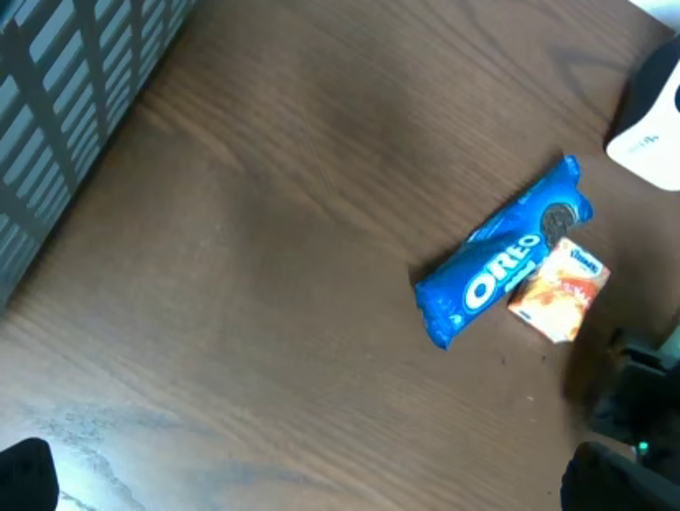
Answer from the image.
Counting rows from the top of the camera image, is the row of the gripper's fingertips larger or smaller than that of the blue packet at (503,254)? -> larger
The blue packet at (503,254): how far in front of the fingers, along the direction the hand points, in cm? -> 30.7cm
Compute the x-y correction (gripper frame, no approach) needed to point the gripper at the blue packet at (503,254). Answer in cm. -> right 15.1cm and down 8.9cm
